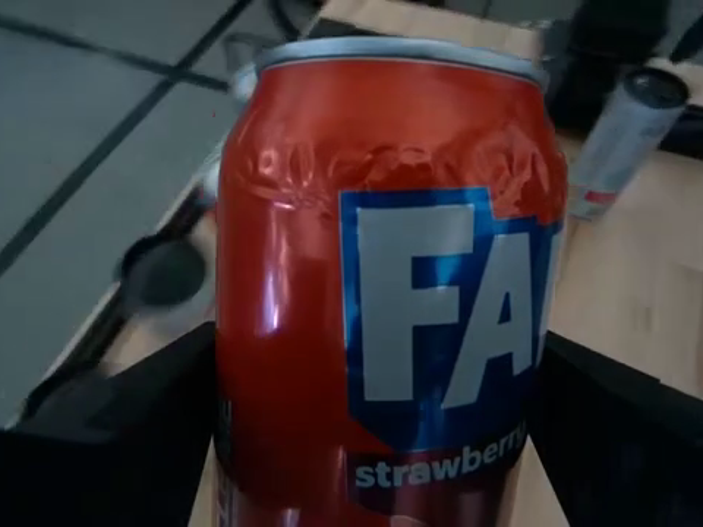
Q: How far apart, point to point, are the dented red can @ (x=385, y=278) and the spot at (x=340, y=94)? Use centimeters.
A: Roughly 2.7 centimeters.
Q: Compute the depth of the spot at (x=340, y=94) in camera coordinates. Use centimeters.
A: Roughly 6.9 centimeters.
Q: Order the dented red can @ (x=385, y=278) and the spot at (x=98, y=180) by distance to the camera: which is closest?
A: The dented red can @ (x=385, y=278).
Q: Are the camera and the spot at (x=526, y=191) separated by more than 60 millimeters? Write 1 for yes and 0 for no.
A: 1
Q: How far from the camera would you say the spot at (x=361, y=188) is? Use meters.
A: Roughly 0.066 meters.
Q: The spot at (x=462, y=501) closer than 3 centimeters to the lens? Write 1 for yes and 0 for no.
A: 0
